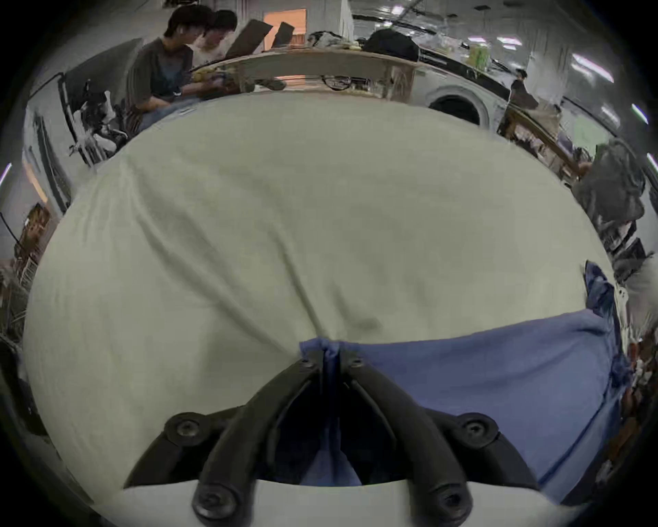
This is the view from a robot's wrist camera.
Input: Can you tell how far pixel [194, 126] is from the camera?
Output: Roughly 0.289 m
Input: How far are pixel [256, 102] and pixel [306, 101] from each other?
Output: Roughly 0.139 m
Input: Along the viewing direction, how far away is pixel [221, 117]?
Output: Roughly 0.305 m
Input: How far does the camera sit from pixel [364, 111]?
Output: Roughly 0.334 m
Input: Along the viewing direction, how far away is pixel [470, 135]?
Output: Roughly 0.361 m
